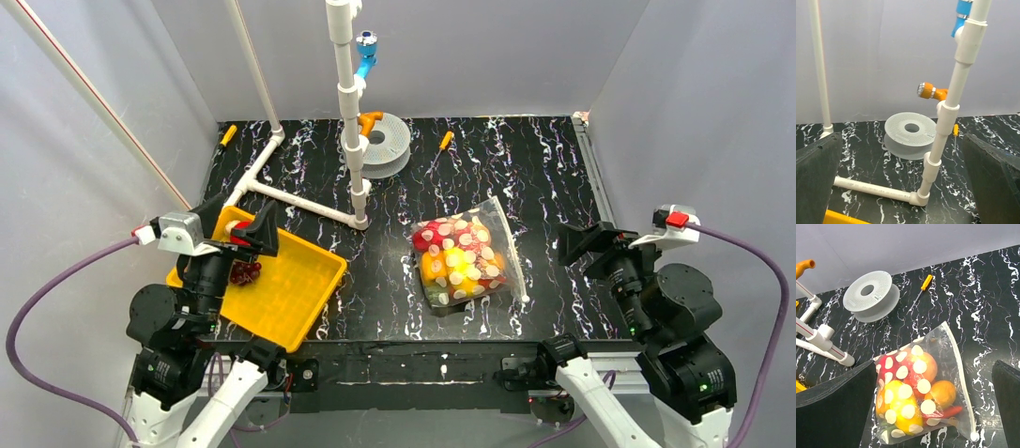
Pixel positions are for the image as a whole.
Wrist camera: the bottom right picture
* **distance from fingertips to the zipper seen at <963, 382>:** 30 cm
* **side offset the food seen at <943, 392>:** right: 2 cm
* **the food seen at <943, 392> depth:** 42 cm
